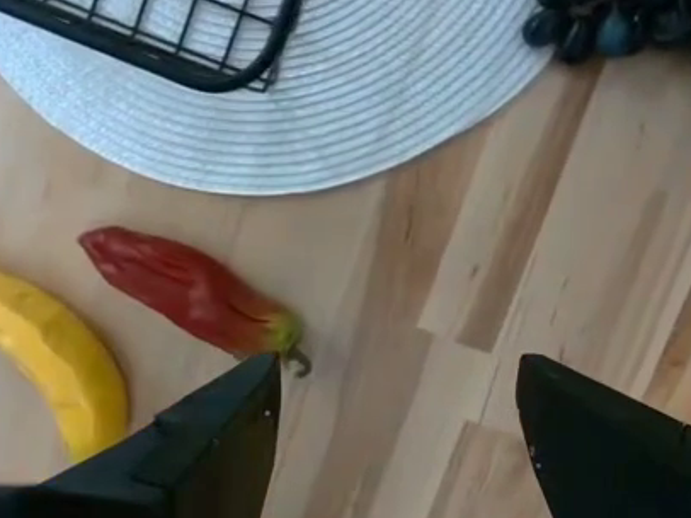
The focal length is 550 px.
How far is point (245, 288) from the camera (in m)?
0.303
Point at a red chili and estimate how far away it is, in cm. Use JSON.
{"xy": [148, 264], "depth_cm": 28.8}
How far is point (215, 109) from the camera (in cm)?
29.9
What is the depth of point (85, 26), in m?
0.295
